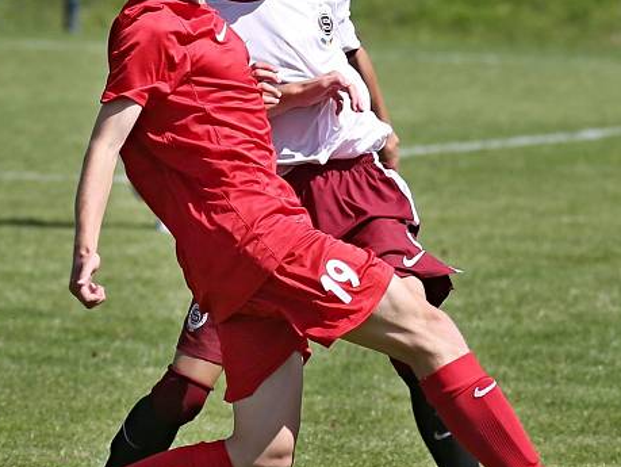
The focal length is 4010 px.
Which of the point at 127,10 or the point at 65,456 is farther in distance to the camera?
the point at 65,456

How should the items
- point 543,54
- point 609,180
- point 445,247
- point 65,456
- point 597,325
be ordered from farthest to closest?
point 543,54 → point 609,180 → point 445,247 → point 597,325 → point 65,456

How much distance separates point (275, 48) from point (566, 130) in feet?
64.0

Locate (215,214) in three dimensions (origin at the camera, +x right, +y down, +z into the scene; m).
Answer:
(-0.21, -0.04, 8.97)

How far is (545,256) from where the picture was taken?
733 inches

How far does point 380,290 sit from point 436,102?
947 inches

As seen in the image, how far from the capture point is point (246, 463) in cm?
922

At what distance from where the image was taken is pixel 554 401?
12879mm

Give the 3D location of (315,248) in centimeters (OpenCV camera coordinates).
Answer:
(1, 3, 896)

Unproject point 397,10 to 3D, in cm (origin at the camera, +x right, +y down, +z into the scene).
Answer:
(109, -280, 5034)

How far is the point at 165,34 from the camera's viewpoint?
8.93 meters

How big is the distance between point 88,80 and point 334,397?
23.2 meters

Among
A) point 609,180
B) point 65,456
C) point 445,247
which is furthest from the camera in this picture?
point 609,180

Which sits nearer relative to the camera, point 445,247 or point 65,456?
point 65,456

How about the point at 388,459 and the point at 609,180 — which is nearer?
the point at 388,459

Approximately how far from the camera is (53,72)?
37.2 metres

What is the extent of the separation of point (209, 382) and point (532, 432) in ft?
6.98

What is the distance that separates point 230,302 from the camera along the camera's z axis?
29.5ft

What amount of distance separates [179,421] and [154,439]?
0.25 ft

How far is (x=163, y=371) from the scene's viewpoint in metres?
13.7

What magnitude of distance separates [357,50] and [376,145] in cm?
44

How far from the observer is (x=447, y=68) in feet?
129

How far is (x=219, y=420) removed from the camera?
41.2 feet
